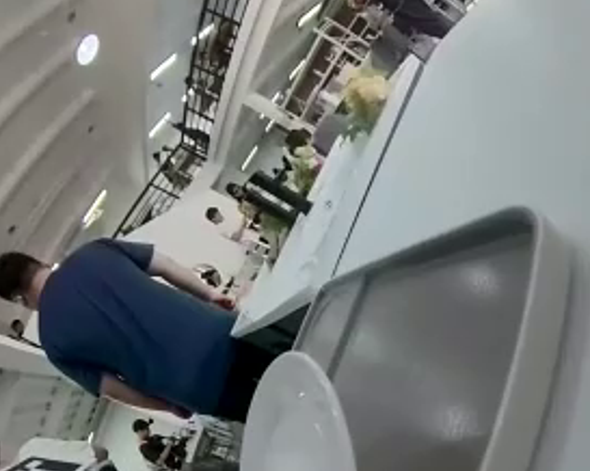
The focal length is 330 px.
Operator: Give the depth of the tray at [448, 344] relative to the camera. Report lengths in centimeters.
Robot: 17.1 centimeters.
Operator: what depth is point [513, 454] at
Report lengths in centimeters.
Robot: 8.7 centimeters.
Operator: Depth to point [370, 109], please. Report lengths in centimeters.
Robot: 80.6 centimeters.
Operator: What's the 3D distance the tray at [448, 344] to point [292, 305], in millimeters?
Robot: 423 millimeters.
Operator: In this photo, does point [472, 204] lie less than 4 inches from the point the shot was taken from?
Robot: No.
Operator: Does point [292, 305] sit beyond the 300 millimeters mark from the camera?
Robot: Yes.
